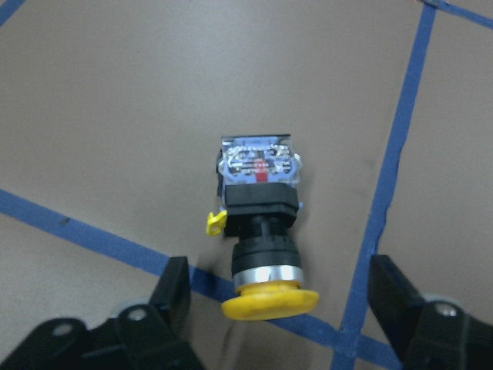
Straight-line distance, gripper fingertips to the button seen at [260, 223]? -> about 1.0 inches
